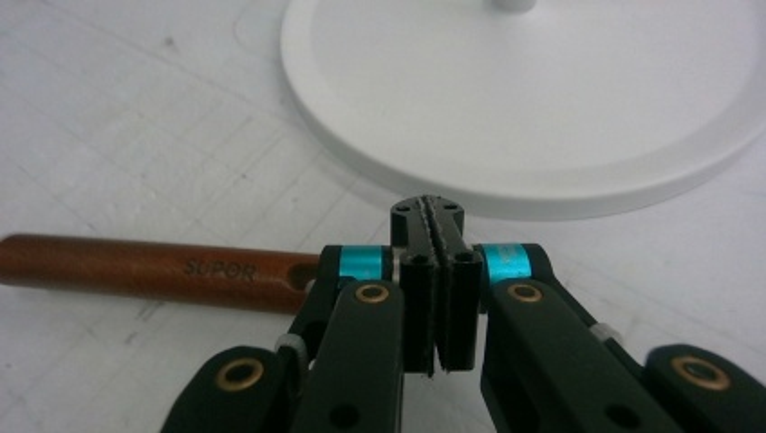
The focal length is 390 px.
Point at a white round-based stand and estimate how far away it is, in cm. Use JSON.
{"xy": [550, 109], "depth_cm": 13.9}
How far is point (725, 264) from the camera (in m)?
0.116
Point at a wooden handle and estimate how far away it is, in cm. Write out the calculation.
Location: (226, 276)
Endpoints: (155, 299), (159, 245)
Size in pixels = √((159 - 155)² + (299 - 245)²) = 54 px
Real size ≈ 1.6 cm
Depth = focal length · real size / size in pixels = 390 · 1.6 / 54 = 11.6 cm
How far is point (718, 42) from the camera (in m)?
0.148
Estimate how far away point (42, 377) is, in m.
0.118
